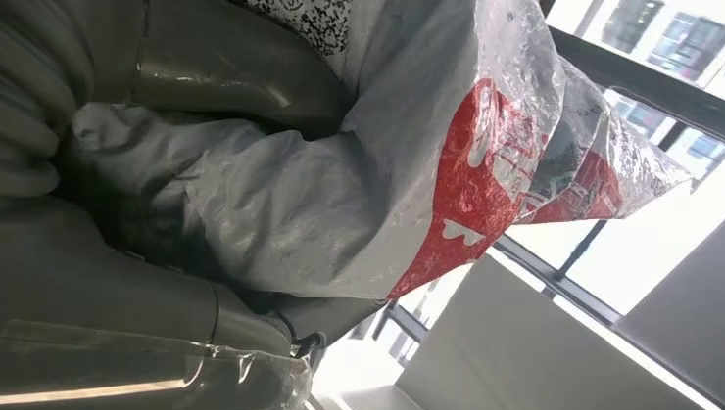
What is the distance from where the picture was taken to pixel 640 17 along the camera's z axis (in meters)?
1.739

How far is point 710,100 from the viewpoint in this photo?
1627mm

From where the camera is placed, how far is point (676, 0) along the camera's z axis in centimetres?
165.5

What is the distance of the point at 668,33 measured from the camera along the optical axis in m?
1.694

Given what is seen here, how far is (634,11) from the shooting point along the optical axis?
1.746 m

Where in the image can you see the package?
(409,177)

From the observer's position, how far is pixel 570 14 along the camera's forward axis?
1.825 meters

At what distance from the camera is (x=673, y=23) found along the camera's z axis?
1678 mm

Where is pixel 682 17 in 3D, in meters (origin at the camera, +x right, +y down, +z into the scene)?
(1.246, -0.734, 1.656)

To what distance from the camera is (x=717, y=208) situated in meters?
1.726
